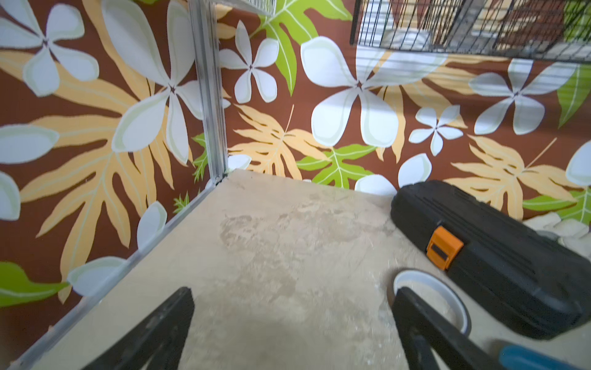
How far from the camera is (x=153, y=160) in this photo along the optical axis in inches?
14.25

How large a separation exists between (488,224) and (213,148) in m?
0.56

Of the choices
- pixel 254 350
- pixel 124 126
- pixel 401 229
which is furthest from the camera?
pixel 401 229

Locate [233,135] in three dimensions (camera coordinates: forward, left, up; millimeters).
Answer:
(524, 153, 113)

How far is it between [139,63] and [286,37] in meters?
0.26

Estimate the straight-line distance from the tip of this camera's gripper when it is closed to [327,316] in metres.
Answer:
0.19

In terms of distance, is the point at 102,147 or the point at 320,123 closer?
the point at 102,147

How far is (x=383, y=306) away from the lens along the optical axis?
26.6cm

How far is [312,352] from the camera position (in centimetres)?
21.9

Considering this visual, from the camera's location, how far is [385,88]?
40.8 centimetres

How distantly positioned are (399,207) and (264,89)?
14.17 inches

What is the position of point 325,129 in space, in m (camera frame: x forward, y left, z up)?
(0.469, -0.072, 0.112)

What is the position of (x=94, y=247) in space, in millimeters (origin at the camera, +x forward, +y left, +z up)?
(288, 279, -84)

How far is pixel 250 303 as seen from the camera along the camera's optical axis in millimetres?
257

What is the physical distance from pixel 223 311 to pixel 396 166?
42.9 cm

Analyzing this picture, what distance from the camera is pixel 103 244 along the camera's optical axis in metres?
0.30

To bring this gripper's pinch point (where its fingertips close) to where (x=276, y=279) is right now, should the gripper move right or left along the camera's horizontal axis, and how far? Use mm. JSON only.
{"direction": "left", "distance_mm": 25}

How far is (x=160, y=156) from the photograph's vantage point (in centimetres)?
37.8

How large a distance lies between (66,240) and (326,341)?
1.088 feet

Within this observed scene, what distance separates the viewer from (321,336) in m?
0.23

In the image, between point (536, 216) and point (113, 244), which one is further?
point (536, 216)

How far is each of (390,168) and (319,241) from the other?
9.85 inches

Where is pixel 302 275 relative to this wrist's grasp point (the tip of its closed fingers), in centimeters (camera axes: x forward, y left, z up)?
(20.0, -1.1, -7.3)

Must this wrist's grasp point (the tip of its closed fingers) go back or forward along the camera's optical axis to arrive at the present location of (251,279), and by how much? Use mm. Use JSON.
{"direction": "forward", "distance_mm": 189}

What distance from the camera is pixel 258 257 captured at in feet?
1.03

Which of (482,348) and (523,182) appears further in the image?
(523,182)

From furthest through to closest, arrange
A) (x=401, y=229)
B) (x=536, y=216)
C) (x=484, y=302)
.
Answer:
(x=536, y=216)
(x=401, y=229)
(x=484, y=302)
